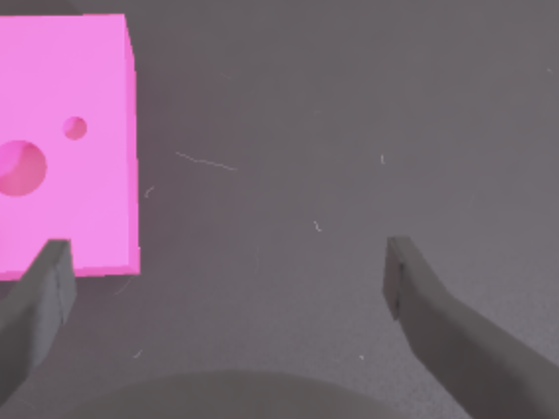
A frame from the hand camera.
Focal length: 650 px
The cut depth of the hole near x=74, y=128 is 0.8 cm.
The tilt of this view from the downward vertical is 12 degrees.
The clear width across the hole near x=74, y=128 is 1.4 cm.
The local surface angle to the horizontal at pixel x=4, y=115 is 0 degrees.
